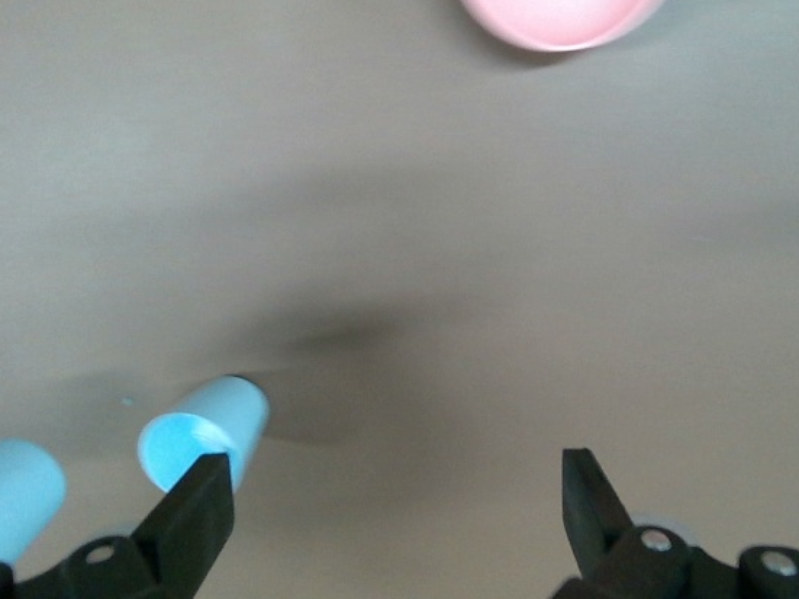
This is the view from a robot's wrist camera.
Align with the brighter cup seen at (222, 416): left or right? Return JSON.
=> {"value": "left"}
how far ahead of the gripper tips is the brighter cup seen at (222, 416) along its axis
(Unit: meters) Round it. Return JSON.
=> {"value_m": 0.25}
